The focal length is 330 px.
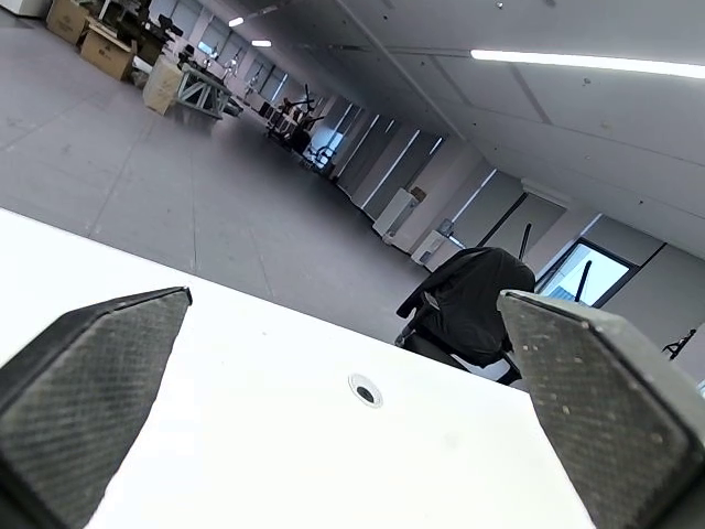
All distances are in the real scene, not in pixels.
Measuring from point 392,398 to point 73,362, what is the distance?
0.482 m

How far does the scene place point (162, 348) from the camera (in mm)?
88

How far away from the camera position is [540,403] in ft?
0.262

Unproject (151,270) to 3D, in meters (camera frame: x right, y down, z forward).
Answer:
(-0.231, -0.013, 0.386)

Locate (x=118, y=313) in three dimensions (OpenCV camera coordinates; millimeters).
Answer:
(-45, 6, 65)

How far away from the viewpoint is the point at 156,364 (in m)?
0.086

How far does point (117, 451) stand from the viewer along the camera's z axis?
7.1 centimetres

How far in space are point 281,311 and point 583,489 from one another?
45.7cm

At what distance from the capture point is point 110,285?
33.5cm

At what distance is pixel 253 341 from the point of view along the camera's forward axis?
405 millimetres

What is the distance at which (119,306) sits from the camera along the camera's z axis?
0.066 metres

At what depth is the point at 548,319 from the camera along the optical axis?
7.7cm

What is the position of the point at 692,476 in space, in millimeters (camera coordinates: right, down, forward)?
(52, 30, 49)

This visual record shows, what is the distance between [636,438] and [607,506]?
0.014 meters

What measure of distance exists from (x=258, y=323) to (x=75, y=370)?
1.279 feet

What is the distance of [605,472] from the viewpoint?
6.0 centimetres
